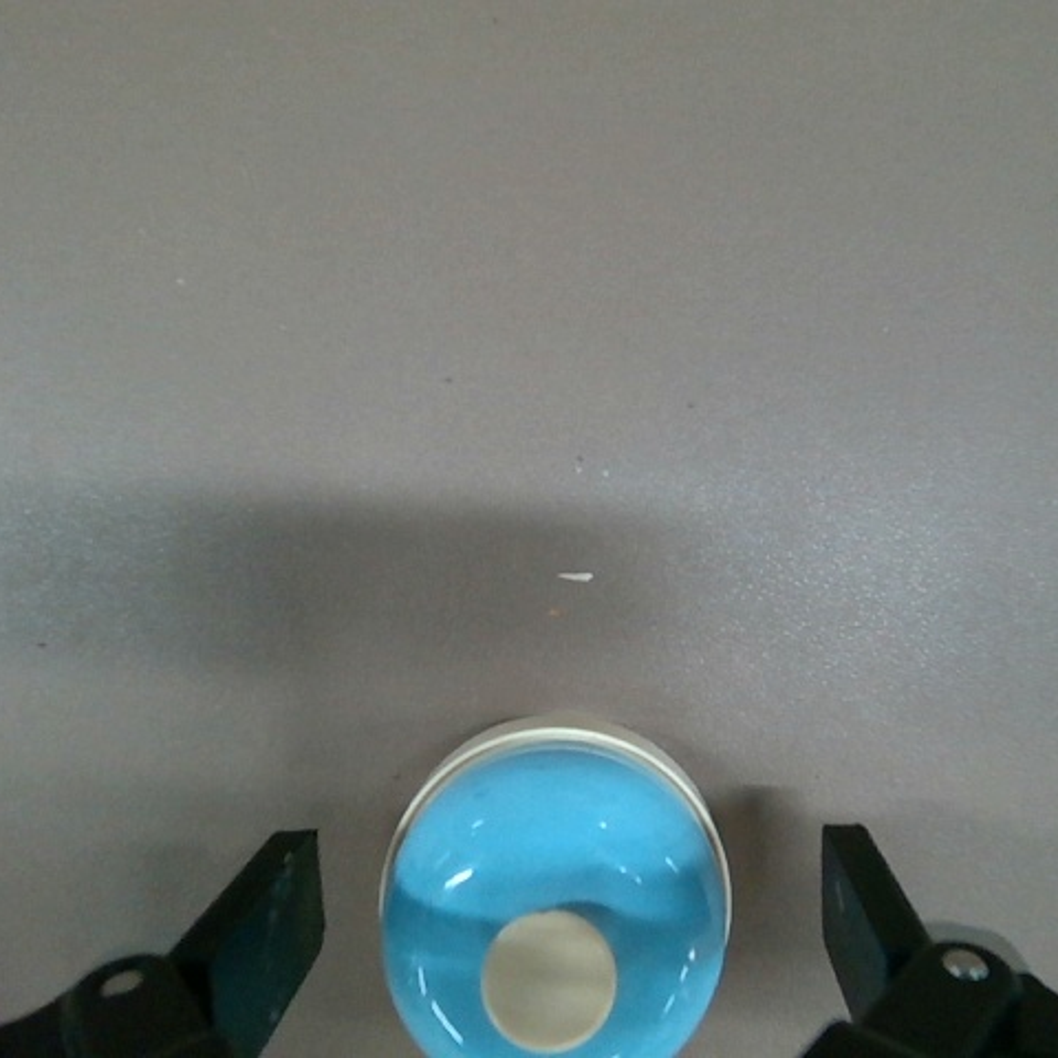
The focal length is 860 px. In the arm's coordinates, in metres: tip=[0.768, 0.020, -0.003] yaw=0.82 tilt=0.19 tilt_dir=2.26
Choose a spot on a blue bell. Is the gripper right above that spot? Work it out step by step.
Blue bell: pixel (556, 913)
Where the gripper would land: (570, 842)
Error right in the picture ≈ -0.001 m
Error up in the picture ≈ -0.002 m
Picture right, in the arm's axes = (cos(yaw), sin(yaw)) = (cos(0.82), sin(0.82)) = (0.682, 0.731)
Picture up, in the arm's axes = (-sin(yaw), cos(yaw)) = (-0.731, 0.682)
Move = error right · picture right + error up · picture up = -0.001 · (0.682, 0.731) + (-0.002) · (-0.731, 0.682) = (0.001, -0.002) m
New position = tip + move = (0.768, 0.020) + (0.001, -0.002) = (0.769, 0.018) m
Length of the move = √(0.001² + (-0.002)²) = 0.002 m
Lined up (within 0.02 m)? 0.002 < 0.02, so yes
